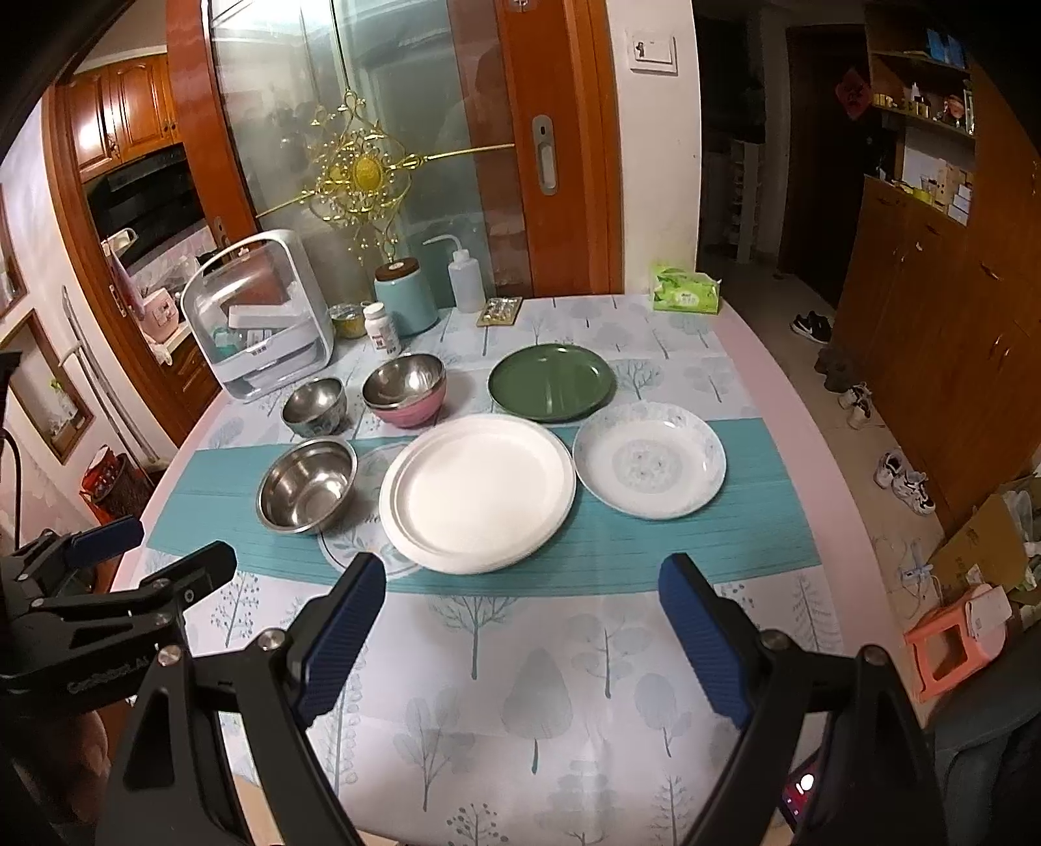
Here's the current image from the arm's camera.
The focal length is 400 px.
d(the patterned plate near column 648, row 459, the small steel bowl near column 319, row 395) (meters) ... 0.49
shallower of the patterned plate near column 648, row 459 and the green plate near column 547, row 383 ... patterned plate
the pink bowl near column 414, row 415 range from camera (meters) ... 0.51
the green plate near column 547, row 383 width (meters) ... 0.18
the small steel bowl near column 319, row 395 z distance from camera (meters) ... 0.57
